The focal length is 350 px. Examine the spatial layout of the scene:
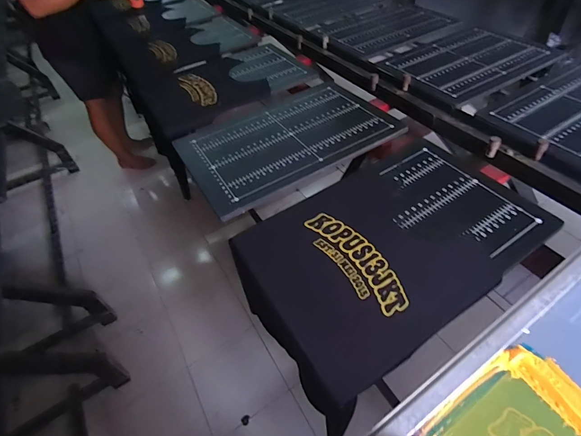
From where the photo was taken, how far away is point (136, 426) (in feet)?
4.291

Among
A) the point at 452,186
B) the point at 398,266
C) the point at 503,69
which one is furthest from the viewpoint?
the point at 503,69

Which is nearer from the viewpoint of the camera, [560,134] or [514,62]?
[560,134]

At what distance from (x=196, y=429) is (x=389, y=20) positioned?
5.949 ft

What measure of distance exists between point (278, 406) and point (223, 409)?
204 millimetres

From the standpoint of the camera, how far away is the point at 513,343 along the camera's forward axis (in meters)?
0.557

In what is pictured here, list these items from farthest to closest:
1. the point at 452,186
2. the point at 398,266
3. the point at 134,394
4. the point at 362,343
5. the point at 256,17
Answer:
the point at 256,17 → the point at 134,394 → the point at 452,186 → the point at 398,266 → the point at 362,343

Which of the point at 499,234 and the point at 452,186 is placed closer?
the point at 499,234

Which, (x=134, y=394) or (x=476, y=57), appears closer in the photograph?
(x=476, y=57)

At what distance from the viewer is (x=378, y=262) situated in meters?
0.695

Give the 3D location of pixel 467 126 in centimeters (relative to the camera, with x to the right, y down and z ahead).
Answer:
(50.3, -26.0, 93.8)

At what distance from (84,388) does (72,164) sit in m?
1.446

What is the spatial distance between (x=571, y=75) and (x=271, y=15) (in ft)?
4.030

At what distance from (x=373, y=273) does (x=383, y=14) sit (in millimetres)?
1402

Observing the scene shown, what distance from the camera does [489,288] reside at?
630mm

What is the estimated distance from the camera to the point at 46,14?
4.745 feet

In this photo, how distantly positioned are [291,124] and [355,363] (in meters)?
0.689

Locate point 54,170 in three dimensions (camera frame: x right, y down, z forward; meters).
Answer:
(-1.442, -0.302, 2.196)

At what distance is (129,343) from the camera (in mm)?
1524

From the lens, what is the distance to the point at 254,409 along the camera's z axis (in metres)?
1.288

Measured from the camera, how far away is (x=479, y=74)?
111.6 cm

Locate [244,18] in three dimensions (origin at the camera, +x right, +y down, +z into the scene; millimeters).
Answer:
(-227, -1002, 1683)

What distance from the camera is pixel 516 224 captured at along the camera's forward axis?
2.329 ft
